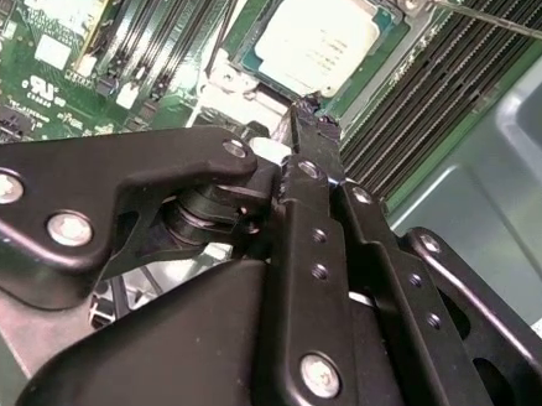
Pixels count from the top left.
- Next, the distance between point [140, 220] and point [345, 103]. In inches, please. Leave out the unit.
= 5.9
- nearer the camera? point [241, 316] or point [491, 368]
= point [241, 316]
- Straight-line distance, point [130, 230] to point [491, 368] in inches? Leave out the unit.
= 3.1
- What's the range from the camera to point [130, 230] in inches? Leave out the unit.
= 3.8
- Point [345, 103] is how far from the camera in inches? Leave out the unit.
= 8.9
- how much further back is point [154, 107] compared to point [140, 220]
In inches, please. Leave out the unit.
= 5.0
